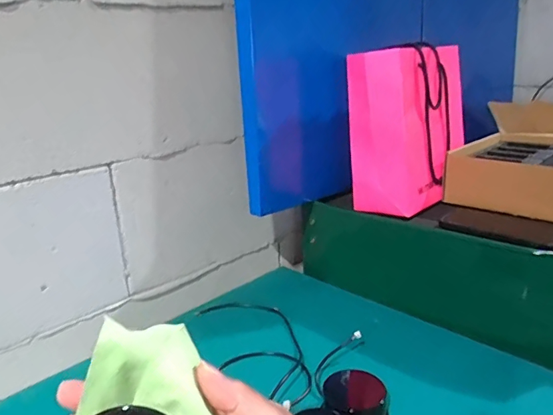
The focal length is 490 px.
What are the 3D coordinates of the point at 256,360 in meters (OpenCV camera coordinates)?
(-0.027, 0.202, 0.642)

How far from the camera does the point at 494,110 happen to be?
103.6 cm

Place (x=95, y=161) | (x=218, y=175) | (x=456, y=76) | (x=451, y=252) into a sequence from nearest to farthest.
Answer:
(x=95, y=161) → (x=451, y=252) → (x=218, y=175) → (x=456, y=76)

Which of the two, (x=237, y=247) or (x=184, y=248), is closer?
(x=184, y=248)

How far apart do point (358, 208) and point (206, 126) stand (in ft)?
0.915

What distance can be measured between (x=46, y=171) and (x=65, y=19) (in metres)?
0.178

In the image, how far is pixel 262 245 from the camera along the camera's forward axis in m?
0.879

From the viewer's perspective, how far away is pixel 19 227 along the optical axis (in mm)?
575

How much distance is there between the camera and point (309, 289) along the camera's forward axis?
82.4 cm

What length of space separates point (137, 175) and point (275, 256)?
0.352 metres

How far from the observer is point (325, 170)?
85.0 cm

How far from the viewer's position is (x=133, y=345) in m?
0.260

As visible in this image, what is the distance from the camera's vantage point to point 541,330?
2.116ft

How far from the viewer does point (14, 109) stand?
0.545 m

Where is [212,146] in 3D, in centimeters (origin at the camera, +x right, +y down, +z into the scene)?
(-10.0, -9.4, 75.5)

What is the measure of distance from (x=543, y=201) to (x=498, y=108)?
359 millimetres

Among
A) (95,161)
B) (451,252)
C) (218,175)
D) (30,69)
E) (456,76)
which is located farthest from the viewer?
(456,76)

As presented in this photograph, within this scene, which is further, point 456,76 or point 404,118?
point 456,76

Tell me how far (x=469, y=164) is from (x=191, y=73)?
0.461 metres

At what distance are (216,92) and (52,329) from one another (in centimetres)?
40.5

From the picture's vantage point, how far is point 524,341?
2.191 feet

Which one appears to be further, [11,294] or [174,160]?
[174,160]

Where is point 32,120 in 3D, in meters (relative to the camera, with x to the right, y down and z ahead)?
(-0.282, -0.101, 0.561)
